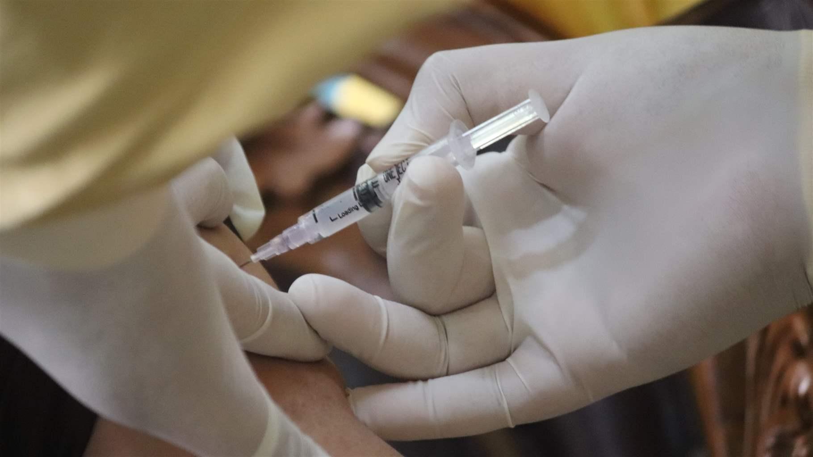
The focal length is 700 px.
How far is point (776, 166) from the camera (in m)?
0.16
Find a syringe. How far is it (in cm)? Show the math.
Pixel: (392, 176)
Edge pixels: (243, 264), (543, 101)
Size in the image = √((543 − 243)² + (264 − 101)²) = 341 px
True size ≈ 9.3 cm
Depth = focal length × true size ÷ size in the image = 700 × 9.3 ÷ 341 = 19.1 cm
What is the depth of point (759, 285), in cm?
16.2
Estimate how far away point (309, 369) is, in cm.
18.7
